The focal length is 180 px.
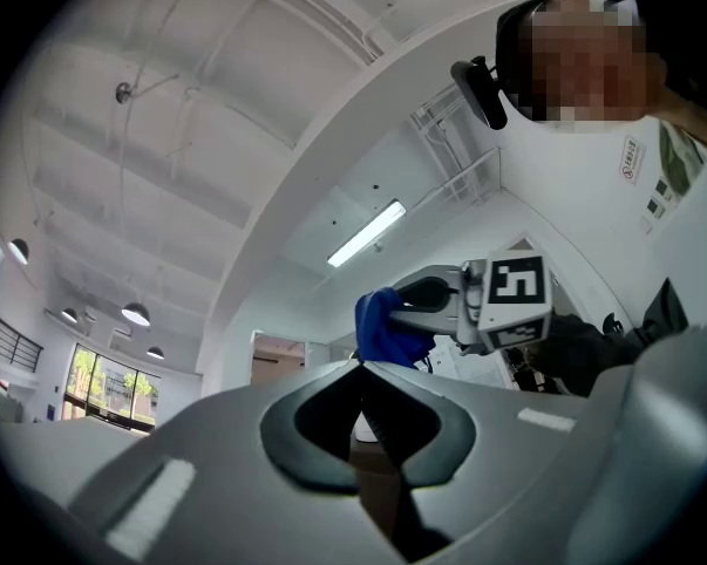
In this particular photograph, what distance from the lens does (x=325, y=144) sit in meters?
0.616

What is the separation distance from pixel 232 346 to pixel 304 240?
2.014 metres

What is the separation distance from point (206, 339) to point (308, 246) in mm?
2245

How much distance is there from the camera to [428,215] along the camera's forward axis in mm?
2566

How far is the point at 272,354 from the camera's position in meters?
3.641

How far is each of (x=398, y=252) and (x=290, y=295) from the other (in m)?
2.097

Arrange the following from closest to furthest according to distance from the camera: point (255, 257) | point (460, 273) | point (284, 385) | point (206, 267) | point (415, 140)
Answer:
point (284, 385)
point (460, 273)
point (255, 257)
point (415, 140)
point (206, 267)

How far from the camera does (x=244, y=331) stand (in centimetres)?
247.2

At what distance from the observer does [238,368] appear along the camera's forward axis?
2.146 m

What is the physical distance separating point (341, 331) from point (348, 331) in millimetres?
168

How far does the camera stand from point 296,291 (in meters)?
3.316

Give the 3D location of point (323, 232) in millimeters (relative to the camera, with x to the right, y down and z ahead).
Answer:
(-514, -835, 2882)

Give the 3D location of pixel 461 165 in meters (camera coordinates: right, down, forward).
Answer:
(1.388, -1.518, 1.808)

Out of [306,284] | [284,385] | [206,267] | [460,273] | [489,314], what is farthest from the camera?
[306,284]

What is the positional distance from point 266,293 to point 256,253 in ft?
6.950

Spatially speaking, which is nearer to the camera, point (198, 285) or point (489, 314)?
point (489, 314)

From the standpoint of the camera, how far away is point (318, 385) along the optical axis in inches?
2.96

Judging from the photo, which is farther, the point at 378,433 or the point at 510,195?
the point at 510,195

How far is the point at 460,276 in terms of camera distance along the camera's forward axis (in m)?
0.204

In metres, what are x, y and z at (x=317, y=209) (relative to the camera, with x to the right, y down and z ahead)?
(-0.550, -1.096, 2.510)

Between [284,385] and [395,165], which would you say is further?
[395,165]

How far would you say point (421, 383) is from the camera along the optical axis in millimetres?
74

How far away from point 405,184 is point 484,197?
1253 mm
